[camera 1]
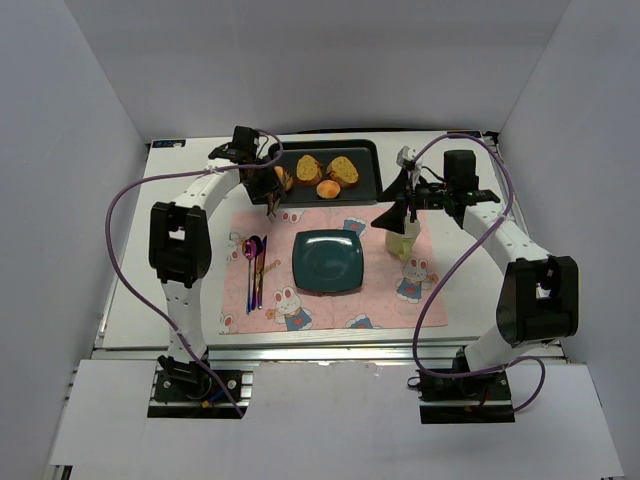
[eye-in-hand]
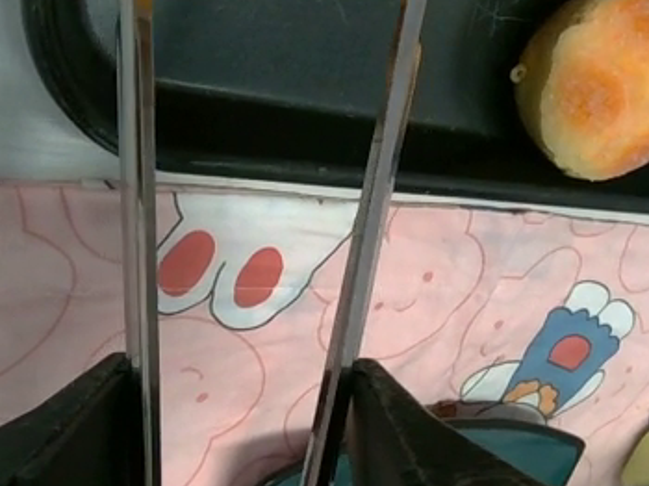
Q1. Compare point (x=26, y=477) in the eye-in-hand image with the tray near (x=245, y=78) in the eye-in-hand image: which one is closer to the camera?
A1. point (x=26, y=477) in the eye-in-hand image

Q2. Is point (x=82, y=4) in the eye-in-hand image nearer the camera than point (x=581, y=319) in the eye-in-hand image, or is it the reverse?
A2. point (x=82, y=4) in the eye-in-hand image

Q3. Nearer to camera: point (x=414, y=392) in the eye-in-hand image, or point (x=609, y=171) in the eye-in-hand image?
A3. point (x=609, y=171) in the eye-in-hand image

